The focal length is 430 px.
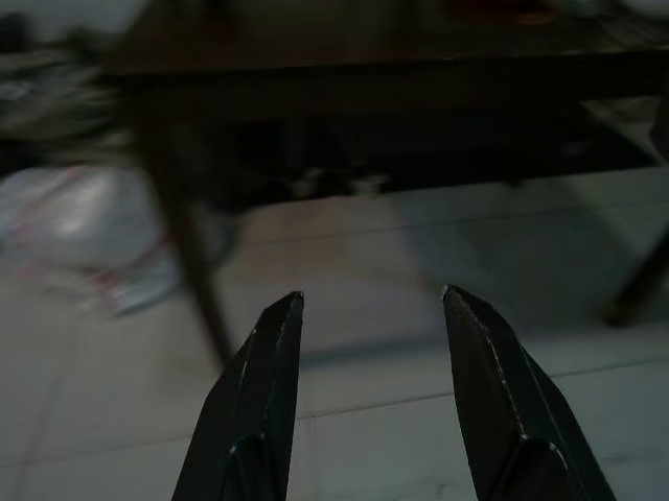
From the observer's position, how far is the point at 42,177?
108.6 centimetres

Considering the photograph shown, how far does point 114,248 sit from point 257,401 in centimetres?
106.5

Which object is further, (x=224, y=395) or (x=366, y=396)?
(x=366, y=396)

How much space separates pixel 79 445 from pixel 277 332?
100.0 centimetres

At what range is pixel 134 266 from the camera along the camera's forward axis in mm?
1060

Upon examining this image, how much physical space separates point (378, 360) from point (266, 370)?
0.854 meters

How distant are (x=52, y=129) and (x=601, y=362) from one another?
1.385 meters

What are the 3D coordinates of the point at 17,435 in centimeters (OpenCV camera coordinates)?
(-66.1, 38.2, 88.0)

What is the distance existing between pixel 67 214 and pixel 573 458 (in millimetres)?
1118

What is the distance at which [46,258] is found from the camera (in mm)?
987

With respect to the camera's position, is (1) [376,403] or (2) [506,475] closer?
(2) [506,475]

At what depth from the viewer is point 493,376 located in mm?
80

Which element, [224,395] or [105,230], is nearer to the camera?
[224,395]

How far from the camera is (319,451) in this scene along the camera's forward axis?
2.620ft

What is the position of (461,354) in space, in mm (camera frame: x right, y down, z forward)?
(28, 24, 98)

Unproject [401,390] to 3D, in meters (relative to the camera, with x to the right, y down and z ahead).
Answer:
(0.127, 0.280, 0.851)

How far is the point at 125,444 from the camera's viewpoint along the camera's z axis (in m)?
0.854

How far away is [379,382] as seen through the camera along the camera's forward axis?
34.18 inches

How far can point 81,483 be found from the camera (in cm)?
81.8

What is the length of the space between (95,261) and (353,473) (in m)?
0.734

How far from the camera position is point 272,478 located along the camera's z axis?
0.072m
